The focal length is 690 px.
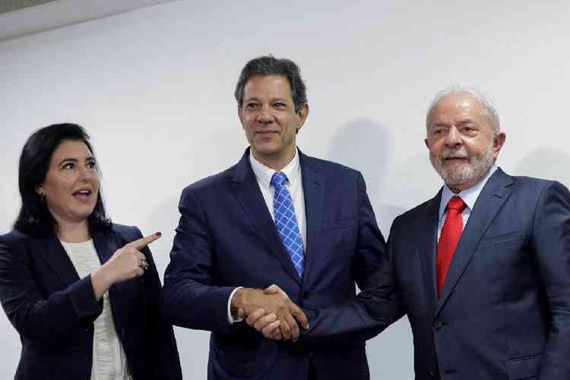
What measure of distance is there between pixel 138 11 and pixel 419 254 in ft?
6.94

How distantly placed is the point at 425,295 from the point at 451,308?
0.10 metres

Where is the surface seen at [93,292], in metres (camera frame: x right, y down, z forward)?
(-0.62, 0.33, 2.24)

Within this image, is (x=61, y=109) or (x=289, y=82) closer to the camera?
(x=289, y=82)

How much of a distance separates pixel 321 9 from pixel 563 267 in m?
1.73

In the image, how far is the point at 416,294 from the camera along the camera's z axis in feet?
6.81

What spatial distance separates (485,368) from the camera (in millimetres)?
1893

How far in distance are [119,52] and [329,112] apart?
1.19 meters

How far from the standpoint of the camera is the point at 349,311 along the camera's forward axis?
2254 millimetres

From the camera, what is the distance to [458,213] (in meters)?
2.09

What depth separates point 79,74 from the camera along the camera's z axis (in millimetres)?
3639

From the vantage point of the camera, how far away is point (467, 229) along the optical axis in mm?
1989

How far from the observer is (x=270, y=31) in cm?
324

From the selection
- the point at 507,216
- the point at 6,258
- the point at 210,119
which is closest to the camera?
the point at 507,216

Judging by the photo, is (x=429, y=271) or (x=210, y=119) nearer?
(x=429, y=271)

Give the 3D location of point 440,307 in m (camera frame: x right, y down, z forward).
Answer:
(0.44, 0.33, 1.97)

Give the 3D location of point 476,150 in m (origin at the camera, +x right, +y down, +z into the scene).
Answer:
(0.57, -0.12, 2.07)

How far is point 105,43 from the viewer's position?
3.58 metres

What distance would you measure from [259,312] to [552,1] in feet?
5.57

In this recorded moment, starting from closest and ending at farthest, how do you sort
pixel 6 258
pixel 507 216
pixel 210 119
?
pixel 507 216
pixel 6 258
pixel 210 119

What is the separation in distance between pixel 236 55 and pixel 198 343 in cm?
141

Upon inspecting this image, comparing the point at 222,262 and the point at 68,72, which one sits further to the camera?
the point at 68,72

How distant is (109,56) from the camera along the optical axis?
3.58m
